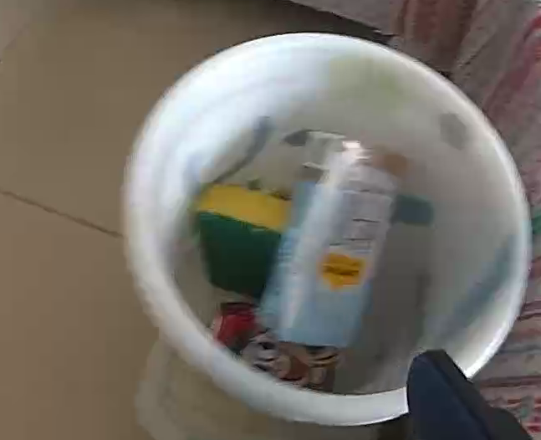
Query: How far away does the pale blue carton near <329, 253> sit from the point where this was shot? (Unit: centimetres)
Result: 28.2 centimetres
Query: Between the spot at <119, 407> and the spot at <521, 133>, which is nearer the lens?
Result: the spot at <521, 133>
Query: If I drew a straight line from the pale blue carton near <329, 253> to the spot at <521, 438>, how long would it be? (Unit: centimetres)
Result: 20.5 centimetres
Query: Give me the depth of the spot at <521, 438>. (Unit: centimetres)
Result: 7.7 centimetres
Query: Please compare the spot at <106, 270> and the yellow-green sponge near <242, 232> and say which is nearer to the camera.
Result: the yellow-green sponge near <242, 232>
Query: The spot at <35, 108> is how far from the camera? (Unit: centimetres)
Result: 58.6 centimetres
